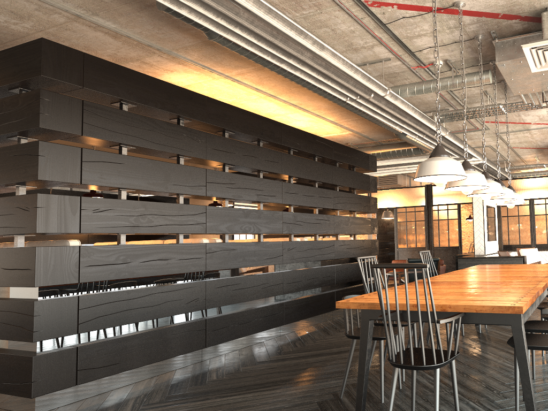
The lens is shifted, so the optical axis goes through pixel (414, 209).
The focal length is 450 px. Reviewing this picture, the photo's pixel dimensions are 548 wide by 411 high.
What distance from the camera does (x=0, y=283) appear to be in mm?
3329

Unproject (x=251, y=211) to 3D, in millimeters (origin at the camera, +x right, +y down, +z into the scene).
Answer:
(-1918, 13, 5209)

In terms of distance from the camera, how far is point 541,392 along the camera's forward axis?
130 inches

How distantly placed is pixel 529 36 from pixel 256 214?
358cm

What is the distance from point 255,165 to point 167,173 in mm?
1209

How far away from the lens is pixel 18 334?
3214mm

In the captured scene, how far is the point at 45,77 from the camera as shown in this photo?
332 cm

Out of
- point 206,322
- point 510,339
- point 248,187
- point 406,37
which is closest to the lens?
point 510,339

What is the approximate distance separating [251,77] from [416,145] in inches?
120

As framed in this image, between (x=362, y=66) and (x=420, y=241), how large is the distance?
31.0 ft

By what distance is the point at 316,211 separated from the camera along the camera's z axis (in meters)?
6.65

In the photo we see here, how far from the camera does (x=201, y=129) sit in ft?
16.1

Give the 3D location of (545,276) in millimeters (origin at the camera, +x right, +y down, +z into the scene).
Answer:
(1193, 607, 4066)

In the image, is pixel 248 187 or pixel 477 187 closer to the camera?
pixel 477 187

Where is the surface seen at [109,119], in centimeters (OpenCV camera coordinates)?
(-256, -76, 372)

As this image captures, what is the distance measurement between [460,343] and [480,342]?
0.75ft

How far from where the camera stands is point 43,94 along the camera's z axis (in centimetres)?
328

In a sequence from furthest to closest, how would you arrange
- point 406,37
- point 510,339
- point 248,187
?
point 248,187 > point 406,37 > point 510,339

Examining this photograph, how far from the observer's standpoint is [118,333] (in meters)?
3.75

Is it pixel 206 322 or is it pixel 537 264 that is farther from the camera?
pixel 537 264

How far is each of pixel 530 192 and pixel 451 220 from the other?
2.78 metres

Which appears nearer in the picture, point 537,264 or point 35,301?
point 35,301

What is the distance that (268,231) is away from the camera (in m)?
5.48
